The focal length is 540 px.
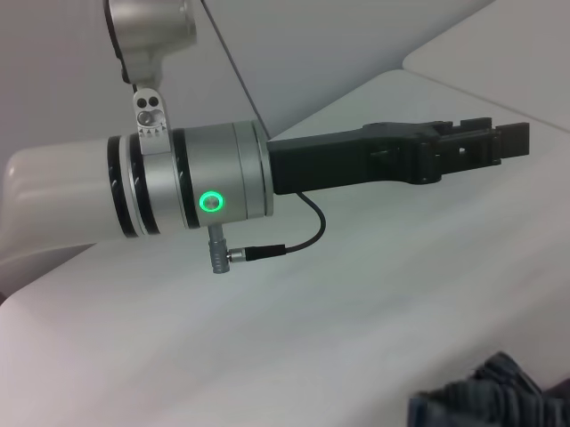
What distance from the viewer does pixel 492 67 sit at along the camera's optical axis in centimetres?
63.5

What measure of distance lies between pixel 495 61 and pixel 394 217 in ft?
0.878

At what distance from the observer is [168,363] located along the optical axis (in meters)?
0.476

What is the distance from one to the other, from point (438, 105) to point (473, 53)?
0.108m

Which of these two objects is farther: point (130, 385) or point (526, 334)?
point (130, 385)

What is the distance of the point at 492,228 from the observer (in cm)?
45.1

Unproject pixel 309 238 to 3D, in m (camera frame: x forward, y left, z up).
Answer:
(0.531, -0.019, -0.024)

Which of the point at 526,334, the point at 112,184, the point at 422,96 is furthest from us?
the point at 422,96

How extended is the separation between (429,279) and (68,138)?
0.440m

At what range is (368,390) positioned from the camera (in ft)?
1.256

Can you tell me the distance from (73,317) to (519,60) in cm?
57.3

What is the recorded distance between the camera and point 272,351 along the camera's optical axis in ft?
1.447

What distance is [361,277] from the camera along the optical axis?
467 mm

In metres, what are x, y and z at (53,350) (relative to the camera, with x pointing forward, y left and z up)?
(0.548, 0.238, -0.137)

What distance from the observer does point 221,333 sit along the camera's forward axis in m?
0.480

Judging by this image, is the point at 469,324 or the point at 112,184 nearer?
the point at 112,184

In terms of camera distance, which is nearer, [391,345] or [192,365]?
[391,345]

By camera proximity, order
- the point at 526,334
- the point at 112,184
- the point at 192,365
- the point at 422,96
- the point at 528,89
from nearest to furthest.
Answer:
the point at 112,184
the point at 526,334
the point at 192,365
the point at 528,89
the point at 422,96

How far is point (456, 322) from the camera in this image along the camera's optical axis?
1.300 feet

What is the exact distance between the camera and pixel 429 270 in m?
0.442

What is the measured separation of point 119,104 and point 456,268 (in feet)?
1.385

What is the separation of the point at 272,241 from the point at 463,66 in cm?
32.8

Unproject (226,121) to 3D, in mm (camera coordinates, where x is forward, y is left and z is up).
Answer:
(698, 82, 121)
